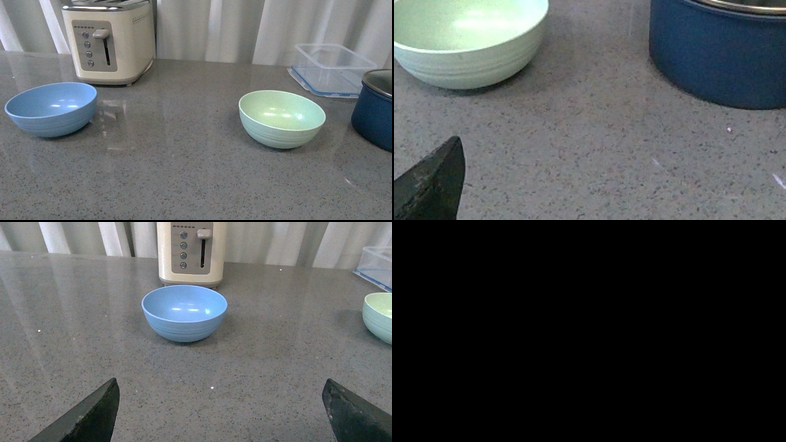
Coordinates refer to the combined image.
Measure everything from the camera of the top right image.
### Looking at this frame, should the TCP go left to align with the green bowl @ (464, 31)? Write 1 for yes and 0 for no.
1

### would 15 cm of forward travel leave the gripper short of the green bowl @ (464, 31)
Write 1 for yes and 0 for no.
1

